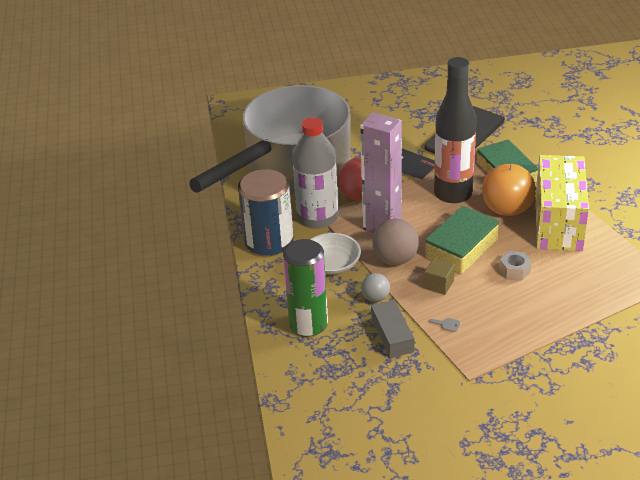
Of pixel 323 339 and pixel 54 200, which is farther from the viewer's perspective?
pixel 54 200

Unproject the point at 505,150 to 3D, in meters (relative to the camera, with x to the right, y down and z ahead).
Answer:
(0.294, -0.142, 1.756)

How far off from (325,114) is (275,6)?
2417 millimetres

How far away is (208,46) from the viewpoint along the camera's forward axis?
3936 millimetres

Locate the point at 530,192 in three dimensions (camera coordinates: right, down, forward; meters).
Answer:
(0.311, -0.070, 1.634)

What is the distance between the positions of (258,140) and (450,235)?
0.339 m

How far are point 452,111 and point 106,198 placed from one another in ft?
6.086

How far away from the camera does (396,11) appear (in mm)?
4071

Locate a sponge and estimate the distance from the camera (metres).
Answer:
[462, 238], 1.582 metres

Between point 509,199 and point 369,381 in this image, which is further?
point 509,199

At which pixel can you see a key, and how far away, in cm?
(447, 324), 149.5 cm

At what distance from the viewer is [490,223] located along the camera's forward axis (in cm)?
160.5

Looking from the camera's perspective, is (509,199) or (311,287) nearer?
(311,287)

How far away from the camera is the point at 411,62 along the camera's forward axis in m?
3.787

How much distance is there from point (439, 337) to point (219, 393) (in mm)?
1257

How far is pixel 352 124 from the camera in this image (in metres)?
1.888

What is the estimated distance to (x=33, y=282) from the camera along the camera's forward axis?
2.993m

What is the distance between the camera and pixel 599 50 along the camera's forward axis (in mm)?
2038

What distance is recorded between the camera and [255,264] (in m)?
1.617
